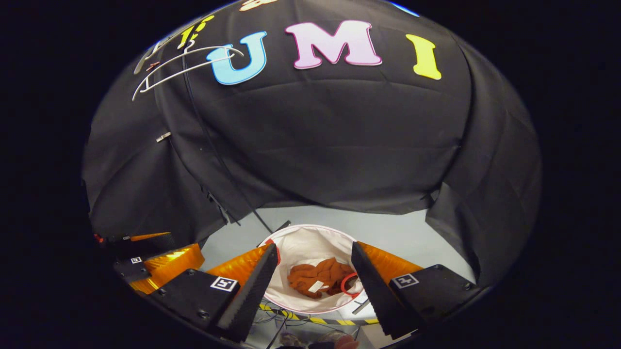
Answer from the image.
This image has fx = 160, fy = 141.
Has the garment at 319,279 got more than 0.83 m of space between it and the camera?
no
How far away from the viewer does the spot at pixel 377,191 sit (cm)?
86.7 cm
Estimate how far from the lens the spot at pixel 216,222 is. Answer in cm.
119.2 cm
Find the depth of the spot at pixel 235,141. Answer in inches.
27.3 in
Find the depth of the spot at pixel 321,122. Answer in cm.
59.0 cm
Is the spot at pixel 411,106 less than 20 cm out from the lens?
no
